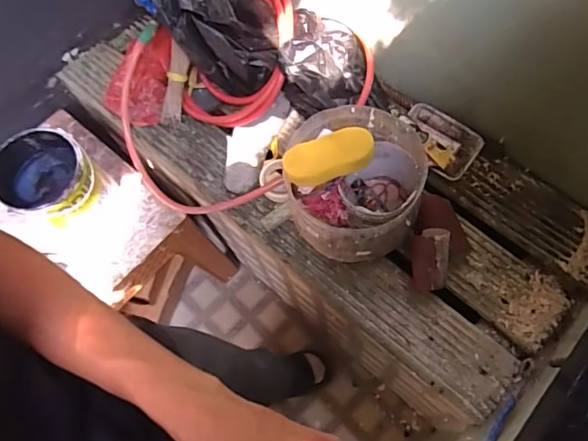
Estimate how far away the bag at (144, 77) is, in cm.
106.7
